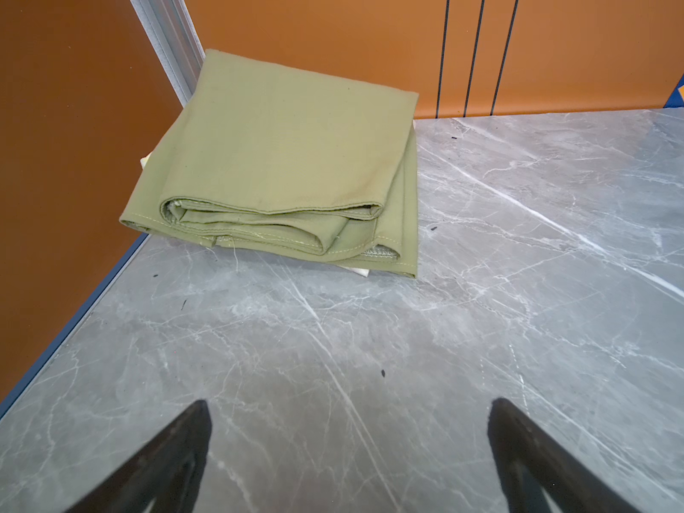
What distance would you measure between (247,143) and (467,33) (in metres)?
0.295

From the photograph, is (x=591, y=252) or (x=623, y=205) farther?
(x=623, y=205)

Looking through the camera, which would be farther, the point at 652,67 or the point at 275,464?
the point at 652,67

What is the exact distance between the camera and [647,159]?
0.859 feet

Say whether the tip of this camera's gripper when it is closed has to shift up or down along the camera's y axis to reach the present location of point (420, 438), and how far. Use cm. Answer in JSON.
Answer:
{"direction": "down", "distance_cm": 4.0}

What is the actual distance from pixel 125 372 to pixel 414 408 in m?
0.192

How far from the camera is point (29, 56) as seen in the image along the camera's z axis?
0.245 metres

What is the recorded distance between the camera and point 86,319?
0.237 metres

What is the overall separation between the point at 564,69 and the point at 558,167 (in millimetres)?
161

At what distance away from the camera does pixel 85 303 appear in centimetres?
24.8

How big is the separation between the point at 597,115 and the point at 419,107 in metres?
0.209

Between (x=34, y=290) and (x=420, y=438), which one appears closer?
(x=420, y=438)

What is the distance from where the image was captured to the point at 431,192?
0.902 ft

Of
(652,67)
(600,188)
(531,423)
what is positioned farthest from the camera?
(652,67)

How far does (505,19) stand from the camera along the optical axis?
1.040 ft

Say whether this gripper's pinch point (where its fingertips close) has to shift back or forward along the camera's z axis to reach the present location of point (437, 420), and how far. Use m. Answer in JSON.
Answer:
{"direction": "forward", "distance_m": 0.060}

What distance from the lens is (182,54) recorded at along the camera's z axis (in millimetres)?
386

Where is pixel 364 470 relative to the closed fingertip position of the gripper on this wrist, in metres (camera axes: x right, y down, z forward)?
(0.009, 0.051, 0.051)

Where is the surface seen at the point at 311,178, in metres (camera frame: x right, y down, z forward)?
(-0.023, -0.056, 0.222)

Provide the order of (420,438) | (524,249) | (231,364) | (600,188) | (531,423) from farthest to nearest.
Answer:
(600,188) → (524,249) → (231,364) → (420,438) → (531,423)

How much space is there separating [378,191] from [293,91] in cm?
12.6

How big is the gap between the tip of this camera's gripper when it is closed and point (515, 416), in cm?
5.0

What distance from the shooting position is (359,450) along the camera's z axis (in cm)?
15.2

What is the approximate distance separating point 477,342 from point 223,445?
0.158 meters

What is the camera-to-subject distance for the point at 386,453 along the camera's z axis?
0.489 ft

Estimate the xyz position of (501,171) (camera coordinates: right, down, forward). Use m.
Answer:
(0.160, -0.080, 0.280)

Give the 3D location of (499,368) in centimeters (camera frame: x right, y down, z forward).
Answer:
(9.2, 6.1, 16.6)
